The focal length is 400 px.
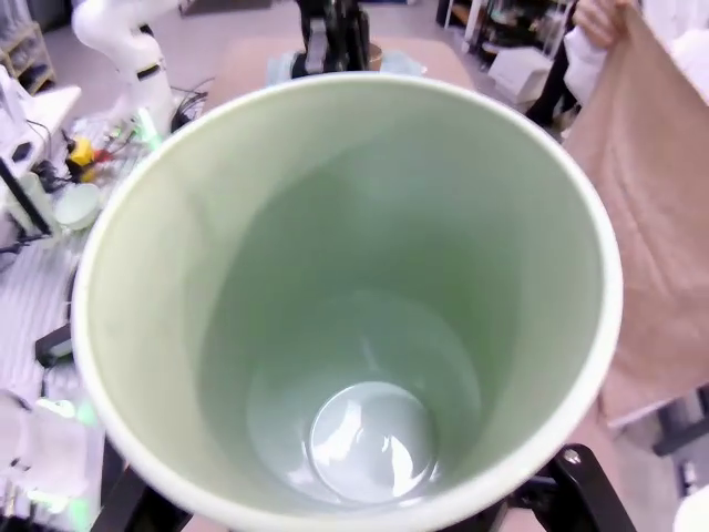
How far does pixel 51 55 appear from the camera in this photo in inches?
107.68

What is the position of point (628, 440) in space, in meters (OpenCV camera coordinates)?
(1.023, 0.630, 1.191)

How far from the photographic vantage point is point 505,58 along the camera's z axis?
2269 millimetres

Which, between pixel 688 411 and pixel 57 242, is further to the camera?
pixel 688 411

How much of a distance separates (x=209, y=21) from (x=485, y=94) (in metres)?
2.482

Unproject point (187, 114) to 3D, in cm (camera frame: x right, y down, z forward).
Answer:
(-42.7, -39.8, 88.3)

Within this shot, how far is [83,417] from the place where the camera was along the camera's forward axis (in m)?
0.504

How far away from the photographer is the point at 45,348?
1.702 ft

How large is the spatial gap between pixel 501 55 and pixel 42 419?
286.8 centimetres

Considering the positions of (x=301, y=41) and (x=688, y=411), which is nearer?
(x=301, y=41)

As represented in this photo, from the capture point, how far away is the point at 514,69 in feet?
7.382

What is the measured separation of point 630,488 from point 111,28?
2020mm

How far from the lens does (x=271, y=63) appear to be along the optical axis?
0.815 meters

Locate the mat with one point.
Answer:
[666,210]

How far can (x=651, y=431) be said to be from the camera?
1206 mm

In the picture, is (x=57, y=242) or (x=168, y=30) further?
(x=168, y=30)

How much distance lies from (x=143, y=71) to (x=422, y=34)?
2.878m

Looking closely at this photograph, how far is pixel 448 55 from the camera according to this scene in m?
0.914
